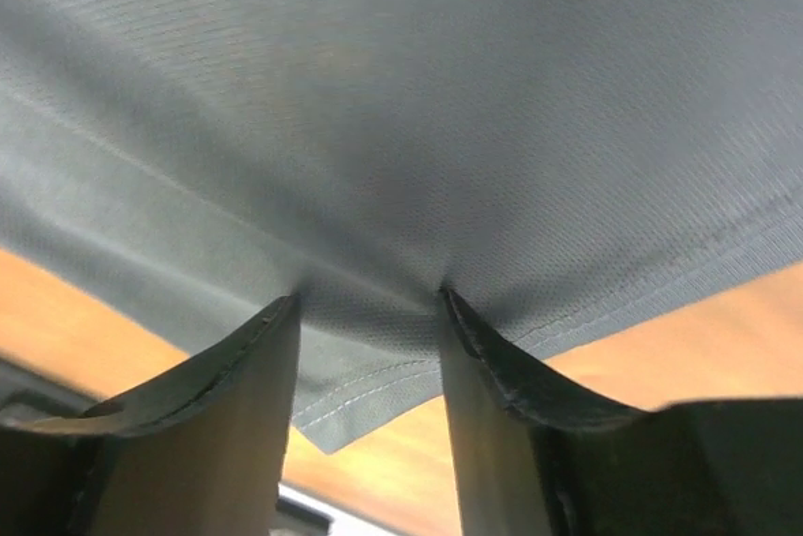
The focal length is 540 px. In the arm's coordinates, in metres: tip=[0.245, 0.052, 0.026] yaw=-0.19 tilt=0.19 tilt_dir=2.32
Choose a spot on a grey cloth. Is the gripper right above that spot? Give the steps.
Grey cloth: at (544, 108)
Spot straight below the gripper: (367, 301)
Error right in the image ~ 0.037 m
Error up in the image ~ 0.063 m
Image right, in the arm's axes = (cos(yaw), sin(yaw)) = (cos(-0.19), sin(-0.19)) = (0.982, -0.189)
Image up, in the arm's axes = (-sin(yaw), cos(yaw)) = (0.189, 0.982)
Move = error right * image right + error up * image up = 0.037 * (0.982, -0.189) + 0.063 * (0.189, 0.982) = (0.048, 0.055) m
New position = tip + move = (0.245, 0.052) + (0.048, 0.055) = (0.293, 0.107) m
Length of the move = sqrt(0.048**2 + 0.055**2) = 0.073 m
Lined up (within 0.02 m)? 0.073 >= 0.02, so no
